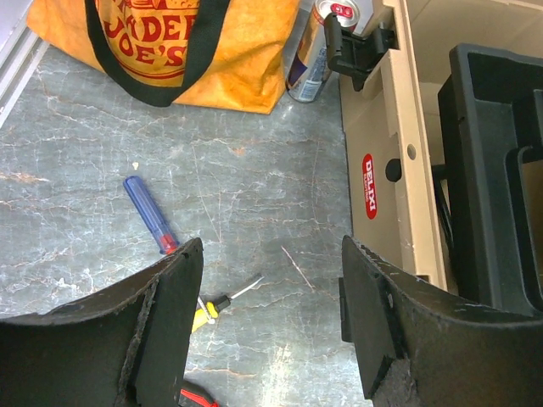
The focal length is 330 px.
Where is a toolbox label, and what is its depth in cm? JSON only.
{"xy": [370, 195], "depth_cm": 38.6}
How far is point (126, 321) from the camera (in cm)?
7.3
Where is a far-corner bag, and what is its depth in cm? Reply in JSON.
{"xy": [204, 52], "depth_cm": 34.1}
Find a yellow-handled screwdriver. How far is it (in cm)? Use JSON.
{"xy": [214, 307], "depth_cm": 36.8}
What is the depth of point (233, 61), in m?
0.377
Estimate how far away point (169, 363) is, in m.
0.101
